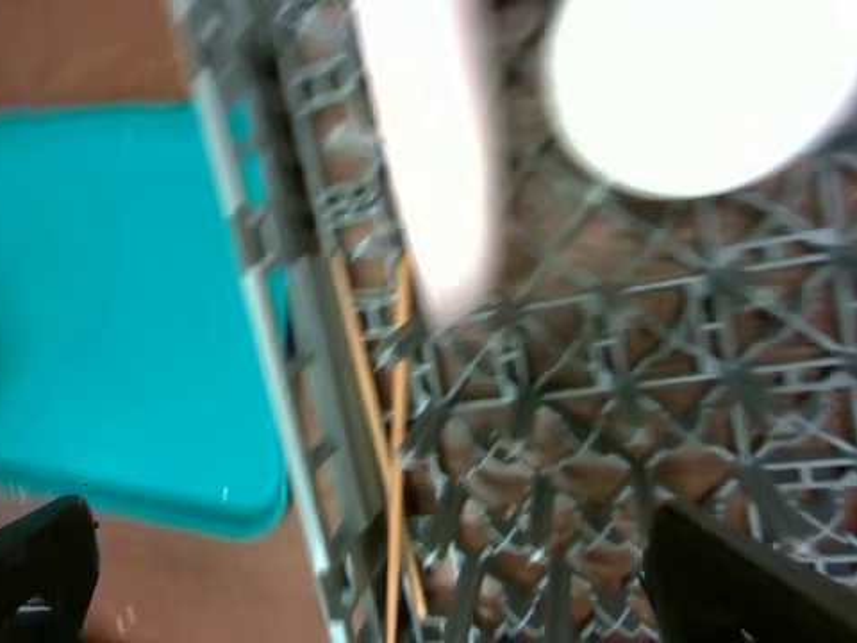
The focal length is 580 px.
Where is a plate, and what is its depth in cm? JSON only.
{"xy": [427, 143], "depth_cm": 14.5}
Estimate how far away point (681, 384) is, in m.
0.308
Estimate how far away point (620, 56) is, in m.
0.202
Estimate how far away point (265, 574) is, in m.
0.437
